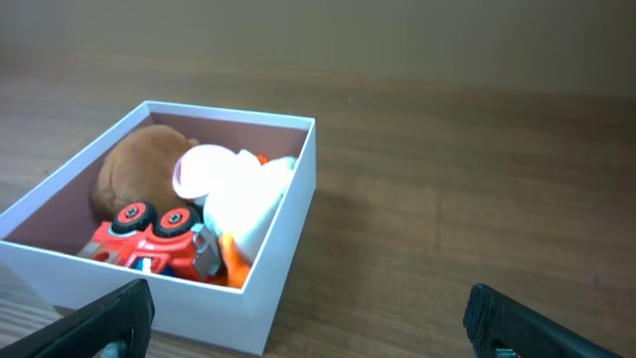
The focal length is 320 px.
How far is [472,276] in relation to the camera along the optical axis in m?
0.288

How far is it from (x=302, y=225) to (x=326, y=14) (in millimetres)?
402

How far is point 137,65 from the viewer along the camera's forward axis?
25.88 inches

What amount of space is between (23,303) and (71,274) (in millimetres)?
111

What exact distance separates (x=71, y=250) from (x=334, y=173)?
27.2cm

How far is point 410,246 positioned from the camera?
1.028 ft

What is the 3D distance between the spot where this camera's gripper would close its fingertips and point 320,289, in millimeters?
194

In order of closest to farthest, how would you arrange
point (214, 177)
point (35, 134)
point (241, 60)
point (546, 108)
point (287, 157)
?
point (214, 177), point (287, 157), point (35, 134), point (546, 108), point (241, 60)

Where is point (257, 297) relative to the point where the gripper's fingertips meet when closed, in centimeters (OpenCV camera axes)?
(-3.6, 4.2, 11.0)

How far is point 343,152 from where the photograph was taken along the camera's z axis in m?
0.428

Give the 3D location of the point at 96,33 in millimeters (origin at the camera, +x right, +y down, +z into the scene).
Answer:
(-460, -304, 672)

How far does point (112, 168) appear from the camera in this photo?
0.915 ft

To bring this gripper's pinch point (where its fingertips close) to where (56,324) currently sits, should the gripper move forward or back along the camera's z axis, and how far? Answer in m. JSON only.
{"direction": "back", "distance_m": 0.030}

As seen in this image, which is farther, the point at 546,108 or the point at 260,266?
the point at 546,108

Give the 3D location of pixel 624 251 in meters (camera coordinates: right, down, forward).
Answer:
(0.299, 0.071, 0.309)

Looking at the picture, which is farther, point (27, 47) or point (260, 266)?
point (27, 47)

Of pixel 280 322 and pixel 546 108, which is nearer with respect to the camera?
pixel 280 322

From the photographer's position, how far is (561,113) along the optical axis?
504mm

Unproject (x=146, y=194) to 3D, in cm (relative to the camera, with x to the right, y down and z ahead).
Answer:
(-14.7, 1.4, 27.9)

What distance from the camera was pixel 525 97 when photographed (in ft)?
1.775

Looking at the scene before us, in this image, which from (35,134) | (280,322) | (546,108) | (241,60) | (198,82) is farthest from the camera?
(241,60)

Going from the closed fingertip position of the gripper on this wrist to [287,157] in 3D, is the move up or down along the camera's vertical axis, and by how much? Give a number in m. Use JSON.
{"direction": "up", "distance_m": 0.055}

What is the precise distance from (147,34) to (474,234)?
69.1 centimetres

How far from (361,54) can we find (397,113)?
155mm

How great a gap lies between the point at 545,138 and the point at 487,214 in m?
0.201

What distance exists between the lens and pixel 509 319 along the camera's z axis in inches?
2.97

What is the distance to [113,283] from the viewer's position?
20.4 cm
